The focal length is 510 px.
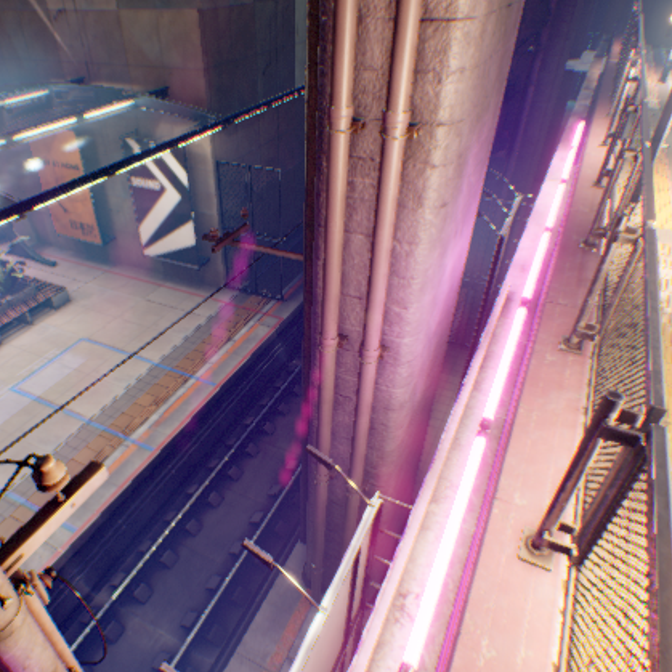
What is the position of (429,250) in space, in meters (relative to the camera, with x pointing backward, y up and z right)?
(-5.81, 0.89, 0.96)

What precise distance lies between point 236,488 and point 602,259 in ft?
37.0

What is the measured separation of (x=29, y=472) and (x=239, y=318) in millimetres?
8778

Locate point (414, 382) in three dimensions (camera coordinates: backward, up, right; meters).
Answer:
(-7.10, -0.66, 1.02)

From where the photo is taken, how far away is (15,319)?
58.2 feet

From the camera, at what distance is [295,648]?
918 cm

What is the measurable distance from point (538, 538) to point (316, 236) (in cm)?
402

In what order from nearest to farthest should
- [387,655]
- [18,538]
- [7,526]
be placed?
1. [18,538]
2. [387,655]
3. [7,526]

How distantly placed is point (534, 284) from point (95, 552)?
10880 mm

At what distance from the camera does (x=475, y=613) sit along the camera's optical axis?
3002mm

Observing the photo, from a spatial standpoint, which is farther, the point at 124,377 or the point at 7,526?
the point at 124,377

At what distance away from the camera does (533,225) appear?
9835mm

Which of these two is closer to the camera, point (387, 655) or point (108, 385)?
point (387, 655)

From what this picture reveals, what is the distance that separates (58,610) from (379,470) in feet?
27.2

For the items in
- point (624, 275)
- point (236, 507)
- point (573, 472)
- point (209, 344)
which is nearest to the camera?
point (573, 472)

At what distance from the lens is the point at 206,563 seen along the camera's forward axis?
38.5 feet

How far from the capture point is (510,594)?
3.12 m

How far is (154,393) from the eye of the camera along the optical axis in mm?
14856

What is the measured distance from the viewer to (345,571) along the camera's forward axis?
4.58 metres

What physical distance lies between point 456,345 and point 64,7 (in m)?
16.9

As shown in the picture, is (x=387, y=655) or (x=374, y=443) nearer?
(x=387, y=655)

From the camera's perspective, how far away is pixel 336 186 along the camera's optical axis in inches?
209

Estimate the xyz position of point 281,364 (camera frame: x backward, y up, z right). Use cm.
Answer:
(-1844, -110, -205)
